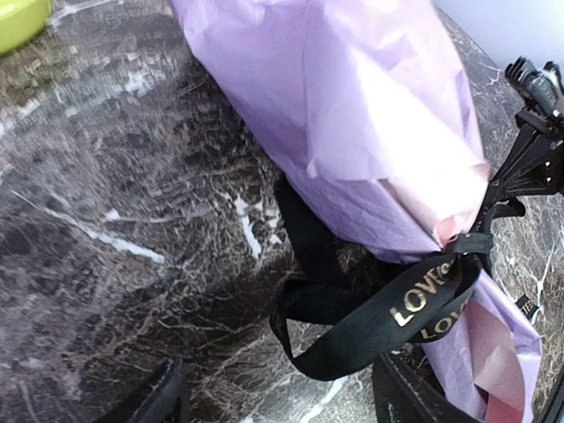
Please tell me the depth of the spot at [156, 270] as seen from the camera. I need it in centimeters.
15.7
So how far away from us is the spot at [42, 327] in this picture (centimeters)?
12.4
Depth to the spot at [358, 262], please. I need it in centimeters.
19.3
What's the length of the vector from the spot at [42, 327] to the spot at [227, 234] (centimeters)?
12.3
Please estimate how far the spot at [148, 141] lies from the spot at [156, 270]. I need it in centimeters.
8.7
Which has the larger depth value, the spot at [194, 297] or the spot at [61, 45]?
spot at [61, 45]
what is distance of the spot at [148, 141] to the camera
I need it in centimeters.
18.7
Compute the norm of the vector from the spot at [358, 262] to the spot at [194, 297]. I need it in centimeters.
10.6
